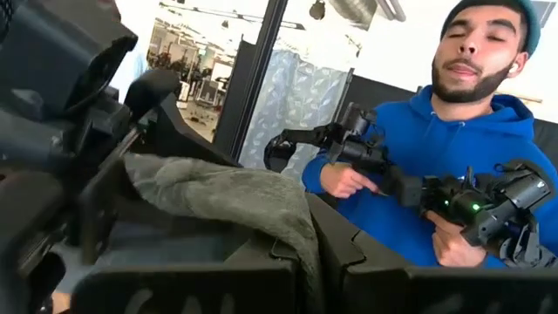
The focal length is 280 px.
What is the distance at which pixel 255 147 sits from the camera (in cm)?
279.0

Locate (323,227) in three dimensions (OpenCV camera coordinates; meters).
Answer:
(0.012, 0.019, 0.078)

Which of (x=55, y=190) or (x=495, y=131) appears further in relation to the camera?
(x=495, y=131)

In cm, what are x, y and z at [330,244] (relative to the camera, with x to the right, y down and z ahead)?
(1.2, 2.1, 6.8)

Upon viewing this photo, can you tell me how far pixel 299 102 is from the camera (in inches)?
100.52

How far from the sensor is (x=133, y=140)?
0.650 feet

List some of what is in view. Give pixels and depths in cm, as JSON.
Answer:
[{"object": "blue hoodie", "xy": [436, 148], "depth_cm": 69.2}]

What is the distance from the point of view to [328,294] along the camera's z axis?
0.071 meters

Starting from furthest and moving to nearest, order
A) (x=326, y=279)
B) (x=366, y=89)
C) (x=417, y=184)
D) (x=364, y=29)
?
(x=364, y=29) > (x=366, y=89) > (x=417, y=184) > (x=326, y=279)

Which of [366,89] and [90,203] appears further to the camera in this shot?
[366,89]

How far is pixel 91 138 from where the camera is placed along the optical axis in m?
0.163

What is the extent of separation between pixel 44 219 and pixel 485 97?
826 mm

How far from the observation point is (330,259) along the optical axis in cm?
6.8

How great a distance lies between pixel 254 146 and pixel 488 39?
7.544ft

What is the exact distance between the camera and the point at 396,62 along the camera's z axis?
3.180m

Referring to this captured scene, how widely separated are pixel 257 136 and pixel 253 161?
0.258m

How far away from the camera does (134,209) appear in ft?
0.499

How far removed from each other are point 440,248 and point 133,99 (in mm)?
566
